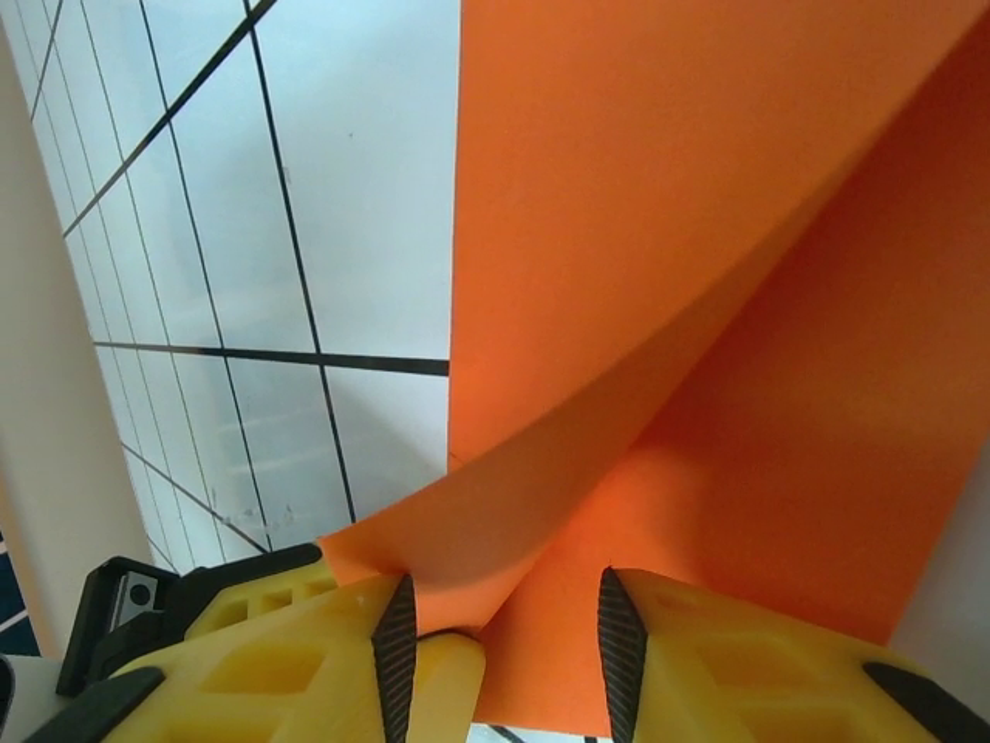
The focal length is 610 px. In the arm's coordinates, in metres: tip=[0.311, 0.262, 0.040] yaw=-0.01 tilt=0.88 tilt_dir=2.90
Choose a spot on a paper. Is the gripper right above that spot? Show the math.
Paper: pixel (681, 279)
Spot straight below the gripper: (620, 540)
Error right in the image ~ 0.009 m
Error up in the image ~ 0.047 m
Image right, in the arm's axes = (cos(yaw), sin(yaw)) = (cos(-0.01), sin(-0.01)) = (1.000, -0.010)
Image up, in the arm's axes = (-sin(yaw), cos(yaw)) = (0.010, 1.000)
Move = error right * image right + error up * image up = 0.009 * (1.000, -0.010) + 0.047 * (0.010, 1.000) = (0.009, 0.047) m
New position = tip + move = (0.311, 0.262) + (0.009, 0.047) = (0.320, 0.309) m
Distance to move = sqrt(0.009**2 + 0.047**2) = 0.048 m
Lined up (within 0.02 m)? 0.048 >= 0.02, so no
